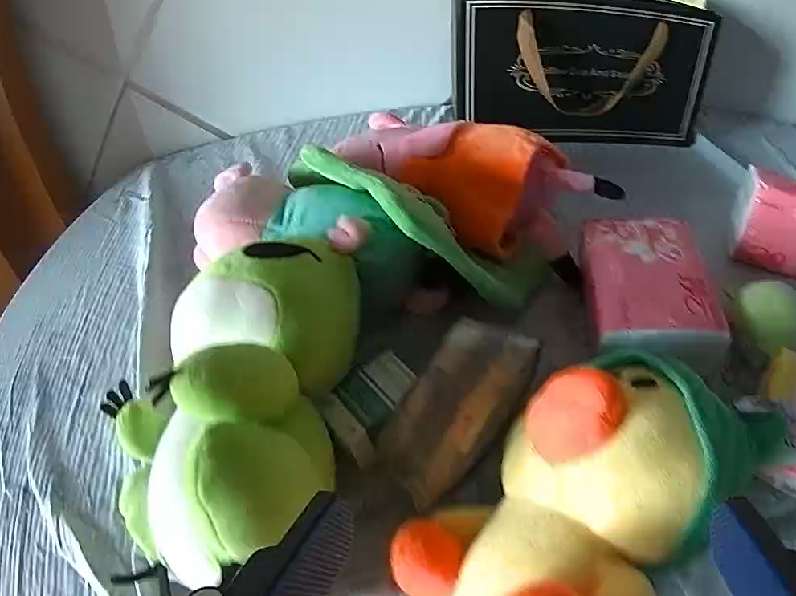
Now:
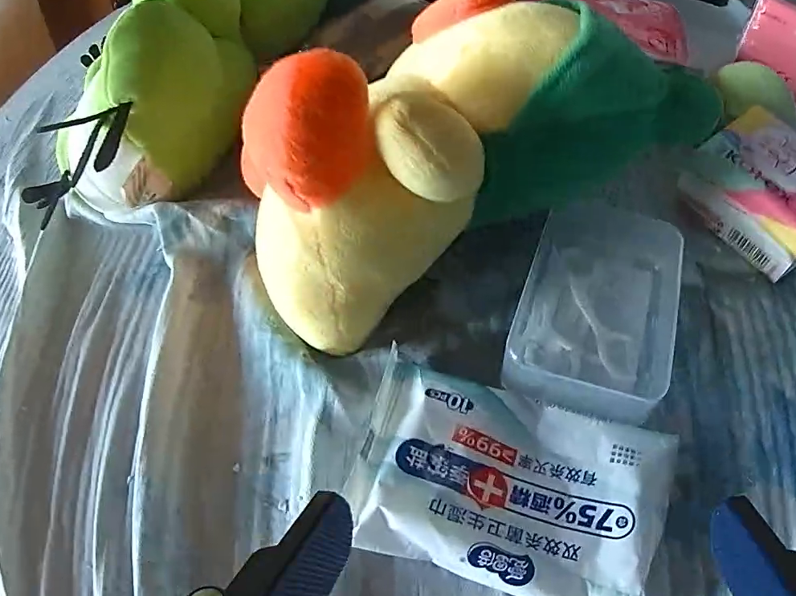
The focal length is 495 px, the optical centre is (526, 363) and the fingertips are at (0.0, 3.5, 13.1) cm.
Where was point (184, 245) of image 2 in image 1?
out of view
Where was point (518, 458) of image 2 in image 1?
out of view
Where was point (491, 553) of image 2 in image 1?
out of view
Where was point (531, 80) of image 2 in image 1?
[681, 525]
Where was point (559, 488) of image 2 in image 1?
out of view
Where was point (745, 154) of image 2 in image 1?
[791, 426]
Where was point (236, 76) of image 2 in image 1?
[322, 452]
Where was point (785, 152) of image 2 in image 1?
out of view
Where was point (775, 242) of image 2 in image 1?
out of view
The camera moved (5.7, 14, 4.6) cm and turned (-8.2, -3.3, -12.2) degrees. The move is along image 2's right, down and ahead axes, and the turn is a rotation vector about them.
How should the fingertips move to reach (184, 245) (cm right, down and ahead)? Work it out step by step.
Same point in image 1: out of view, so can't triangulate
Estimated depth: about 19.2 cm
Right of the camera: about -16.5 cm
Down from the camera: about -5.7 cm
Offset = (right, down, depth) - fingertips = (-16.5, -5.7, 19.2) - (0.0, 3.5, 13.1) = (-16.5, -9.2, 6.1) cm
Between the fingers? no
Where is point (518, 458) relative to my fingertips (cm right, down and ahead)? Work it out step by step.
Same point in image 1: out of view, so can't triangulate
Estimated depth: about 16.4 cm
Right of the camera = (x - centre x) * depth / focal length = (518 - 526) * 16.4 / 495 = -0.3 cm
Down from the camera = (y - centre y) * depth / focal length = (458 - 363) * 16.4 / 495 = 3.1 cm
Offset = (right, down, depth) - fingertips = (-0.3, 3.1, 16.4) - (0.0, 3.5, 13.1) = (-0.3, -0.4, 3.3) cm
Between the fingers? no
